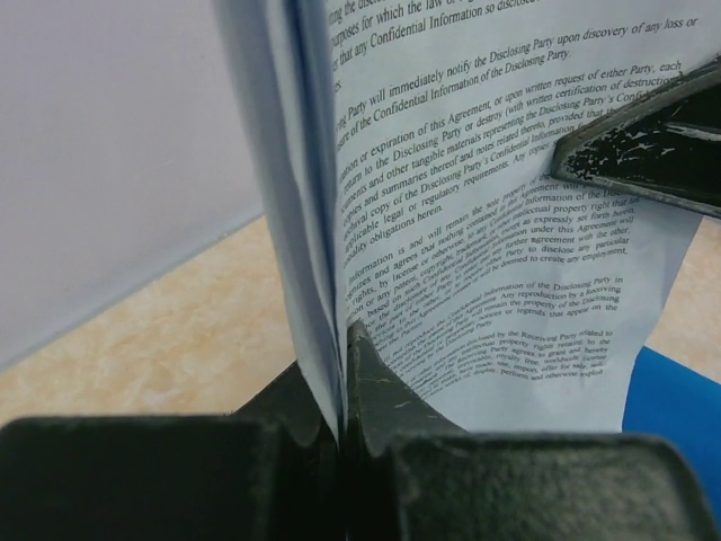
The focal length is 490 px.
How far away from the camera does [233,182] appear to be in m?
0.489

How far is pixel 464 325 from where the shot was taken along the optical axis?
189 mm

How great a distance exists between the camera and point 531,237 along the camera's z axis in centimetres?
18.0

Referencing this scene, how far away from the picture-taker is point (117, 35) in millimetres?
334

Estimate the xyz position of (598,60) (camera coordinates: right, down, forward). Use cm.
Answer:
(7.2, -6.4, 15.0)

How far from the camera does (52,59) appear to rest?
30.9 centimetres

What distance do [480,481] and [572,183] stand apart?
16.2 centimetres

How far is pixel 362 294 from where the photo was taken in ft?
0.477

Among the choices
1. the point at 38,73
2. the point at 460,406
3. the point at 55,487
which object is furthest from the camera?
the point at 38,73

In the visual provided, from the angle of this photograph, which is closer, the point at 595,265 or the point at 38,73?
the point at 595,265

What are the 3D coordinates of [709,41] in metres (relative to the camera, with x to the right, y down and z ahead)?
(0.107, -0.070, 0.152)

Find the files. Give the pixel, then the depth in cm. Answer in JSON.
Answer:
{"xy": [487, 225], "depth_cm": 16.8}

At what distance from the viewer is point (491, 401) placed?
22.0cm

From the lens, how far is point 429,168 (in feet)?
0.468

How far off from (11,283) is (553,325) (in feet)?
1.241

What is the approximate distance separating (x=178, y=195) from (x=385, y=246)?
0.352m

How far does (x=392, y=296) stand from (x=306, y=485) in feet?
0.366

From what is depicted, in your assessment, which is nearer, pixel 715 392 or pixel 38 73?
pixel 38 73
